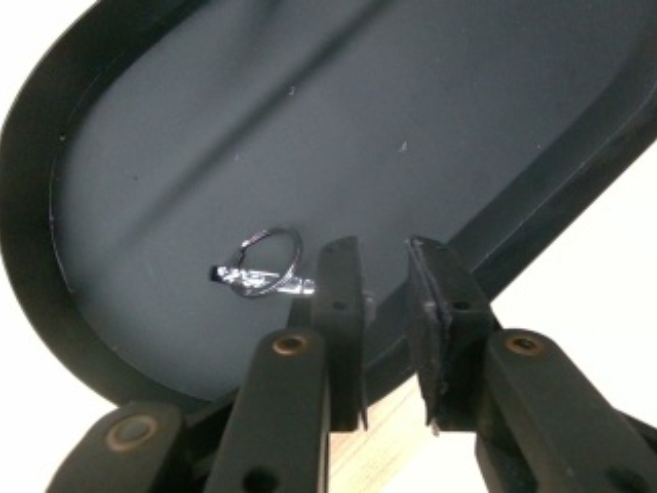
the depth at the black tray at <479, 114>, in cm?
The depth is 18.1 cm.

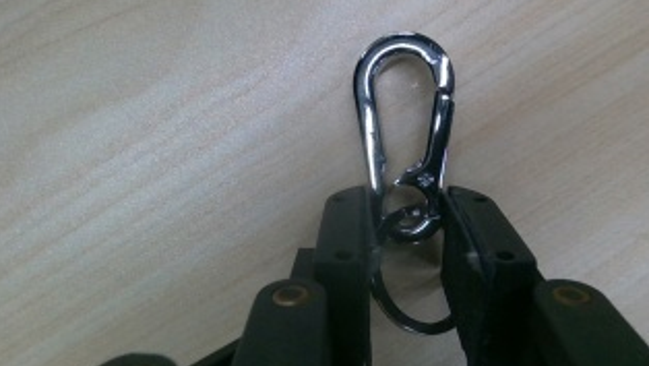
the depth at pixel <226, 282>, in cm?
The depth is 11.0 cm.

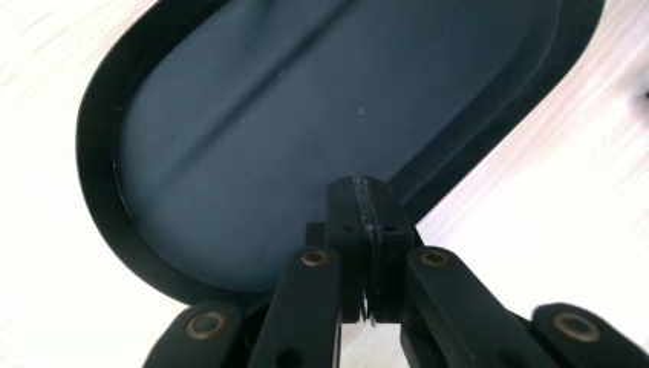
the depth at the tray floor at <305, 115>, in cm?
The depth is 18.5 cm.

